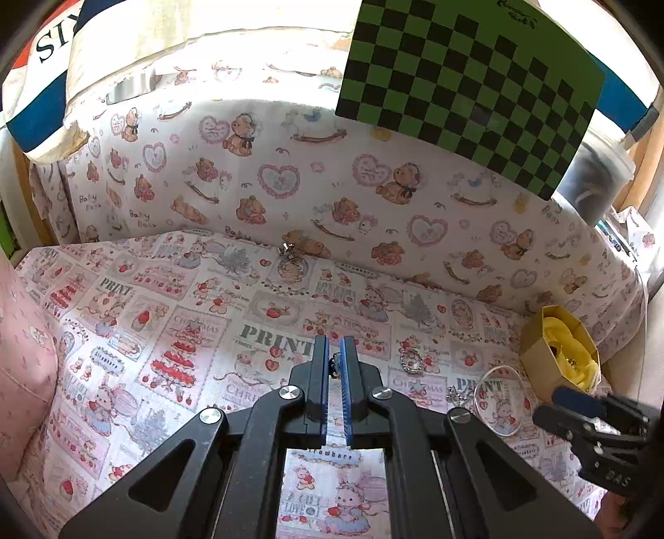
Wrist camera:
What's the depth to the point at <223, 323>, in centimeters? 17.5cm
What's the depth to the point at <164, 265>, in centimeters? 20.8cm
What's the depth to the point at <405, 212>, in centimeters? 20.0cm
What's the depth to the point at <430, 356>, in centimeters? 19.4cm
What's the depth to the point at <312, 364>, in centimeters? 10.0cm
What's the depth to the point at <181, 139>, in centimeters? 17.1cm
